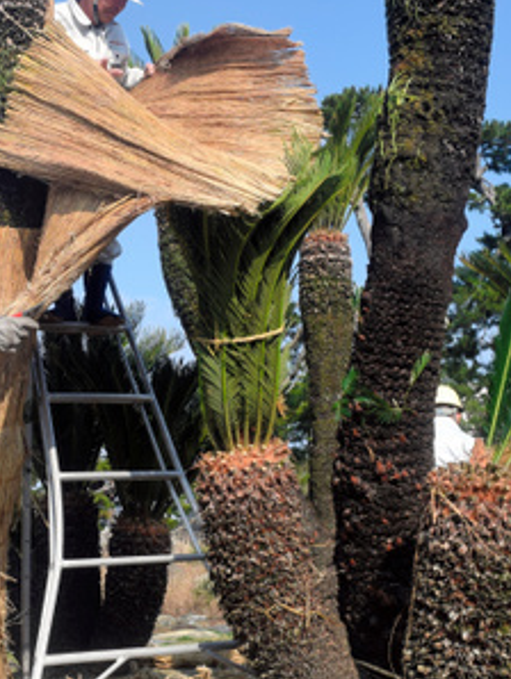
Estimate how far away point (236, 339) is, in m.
4.68
